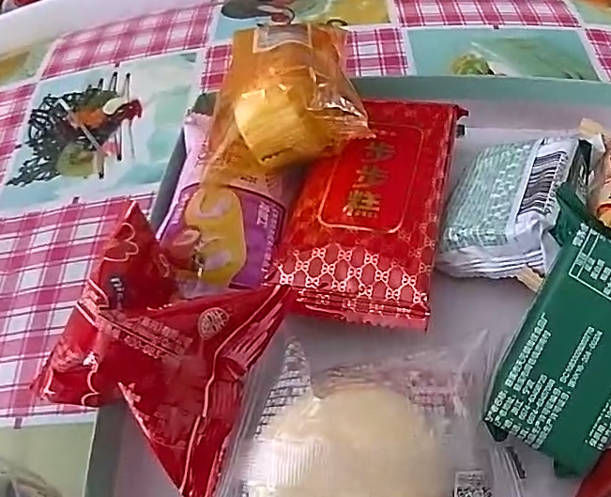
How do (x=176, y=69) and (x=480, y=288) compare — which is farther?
(x=176, y=69)

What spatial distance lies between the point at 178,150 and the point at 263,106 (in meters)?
0.068

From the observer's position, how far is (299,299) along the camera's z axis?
204 mm

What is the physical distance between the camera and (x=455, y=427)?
0.161 meters

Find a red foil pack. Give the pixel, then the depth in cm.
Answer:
(170, 364), 15.8 cm

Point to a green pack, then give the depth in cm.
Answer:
(584,345), 15.6 cm

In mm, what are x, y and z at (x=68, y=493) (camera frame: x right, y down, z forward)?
(-93, 88, 193)

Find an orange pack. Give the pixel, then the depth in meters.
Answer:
(282, 100), 0.210 meters

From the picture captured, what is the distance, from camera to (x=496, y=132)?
287mm

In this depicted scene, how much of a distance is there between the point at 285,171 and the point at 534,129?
0.449 feet

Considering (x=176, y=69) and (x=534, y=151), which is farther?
(x=176, y=69)

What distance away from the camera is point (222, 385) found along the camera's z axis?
167 millimetres

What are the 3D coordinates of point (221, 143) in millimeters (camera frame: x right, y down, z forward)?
(-33, -41, 219)

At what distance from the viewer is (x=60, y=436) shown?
21.0 centimetres

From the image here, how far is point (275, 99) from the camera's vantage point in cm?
21.0

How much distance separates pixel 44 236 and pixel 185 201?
11.2cm

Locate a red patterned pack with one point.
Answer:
(372, 212)

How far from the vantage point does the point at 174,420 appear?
6.29 inches

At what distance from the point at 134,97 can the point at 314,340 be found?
223 mm

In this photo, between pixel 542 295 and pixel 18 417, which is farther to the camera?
pixel 18 417

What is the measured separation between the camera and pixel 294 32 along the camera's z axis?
0.778 ft
